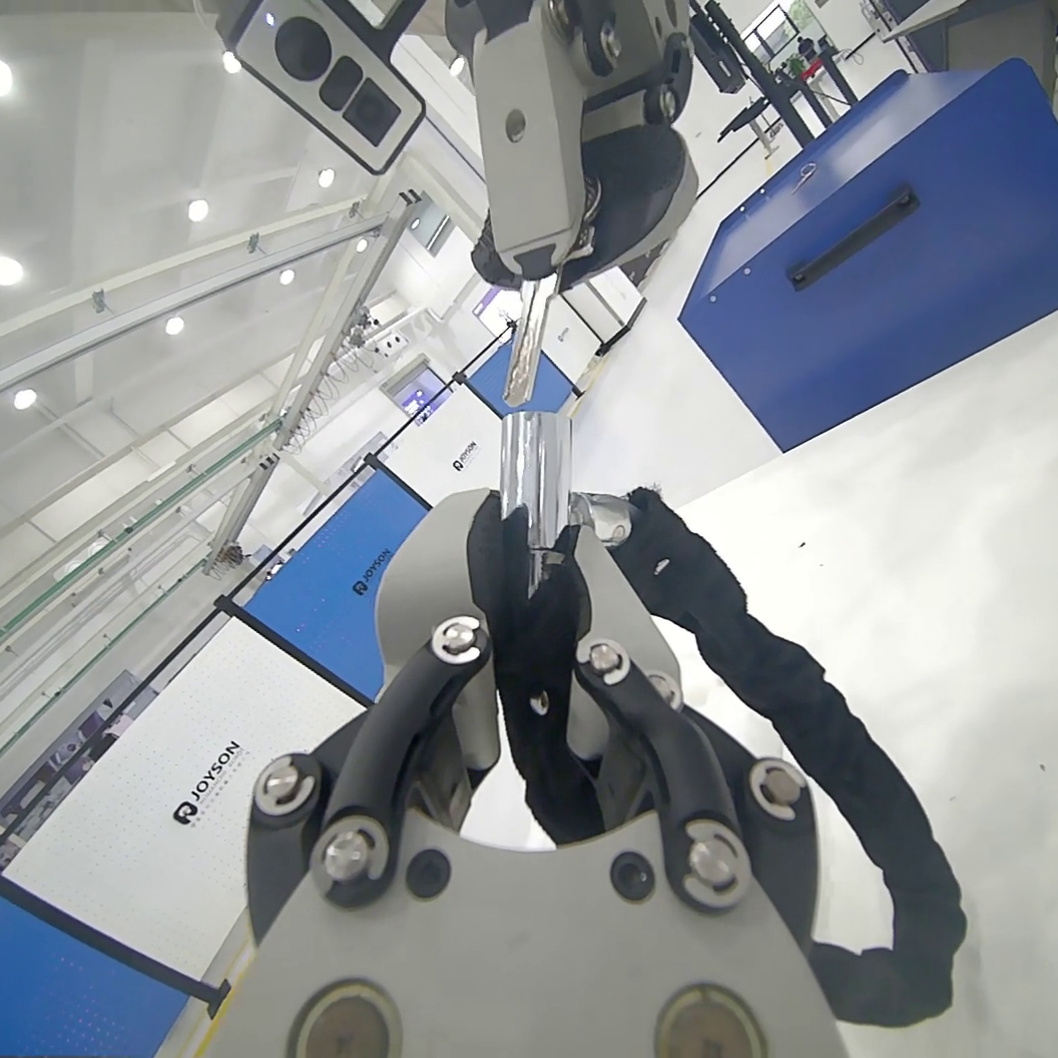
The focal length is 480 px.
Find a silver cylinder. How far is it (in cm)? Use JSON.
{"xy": [534, 442], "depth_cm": 12.3}
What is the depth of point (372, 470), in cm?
357.7
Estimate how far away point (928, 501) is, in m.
0.405
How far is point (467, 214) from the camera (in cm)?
509.0
